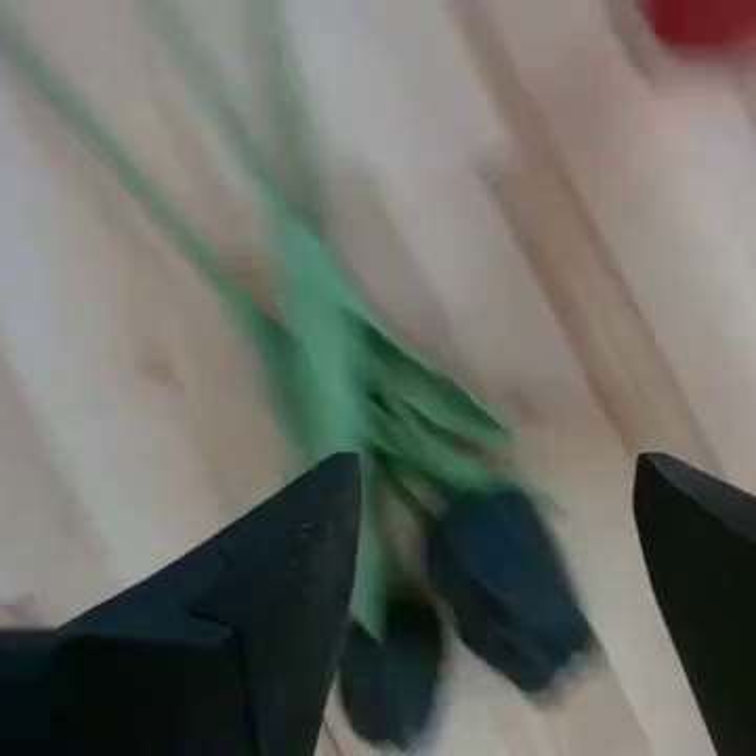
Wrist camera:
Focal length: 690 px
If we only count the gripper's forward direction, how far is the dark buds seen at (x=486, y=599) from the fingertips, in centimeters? Approximately 6.2 centimeters.
